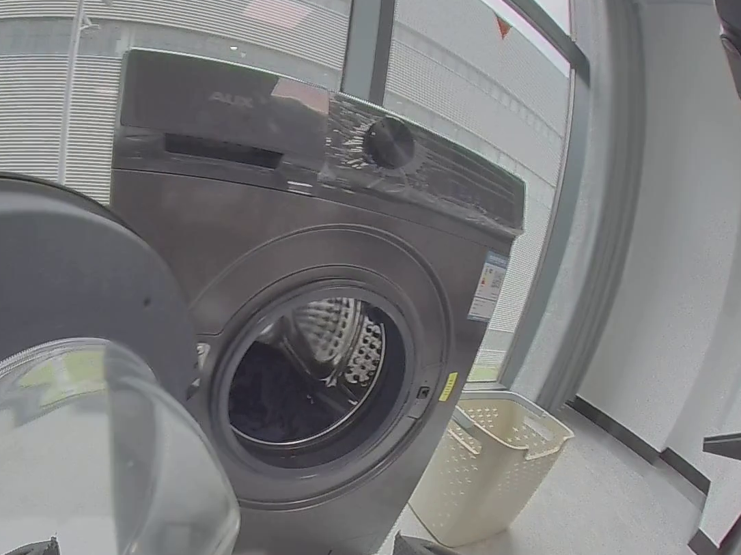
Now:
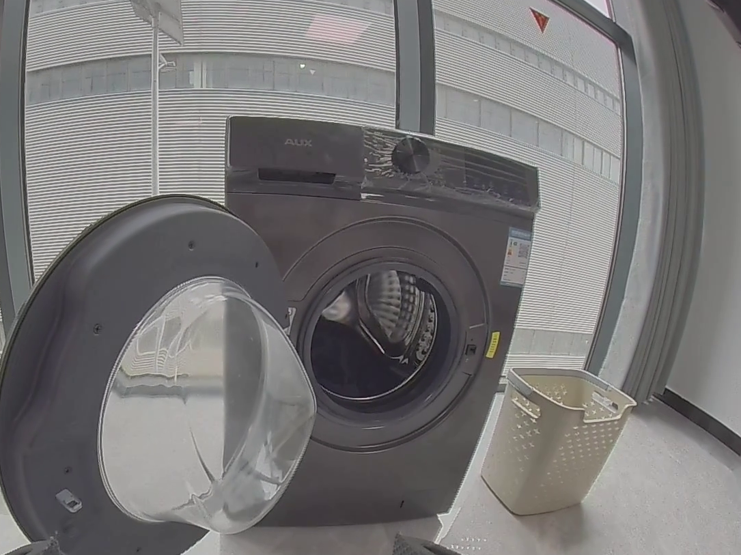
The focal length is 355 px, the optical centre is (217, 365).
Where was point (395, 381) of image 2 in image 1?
[327, 417]
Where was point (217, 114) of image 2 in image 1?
hidden
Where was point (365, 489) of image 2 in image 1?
[289, 543]
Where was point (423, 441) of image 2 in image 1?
[358, 491]
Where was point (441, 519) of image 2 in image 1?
out of view
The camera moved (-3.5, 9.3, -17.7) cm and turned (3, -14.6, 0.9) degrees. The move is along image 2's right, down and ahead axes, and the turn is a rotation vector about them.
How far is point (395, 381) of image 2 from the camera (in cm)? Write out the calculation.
In image 1: (327, 417)
Lens distortion: too large to triangulate
Depth ≈ 74.3 cm
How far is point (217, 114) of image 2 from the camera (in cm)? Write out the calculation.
In image 1: hidden, so can't triangulate
Depth ≈ 107.5 cm
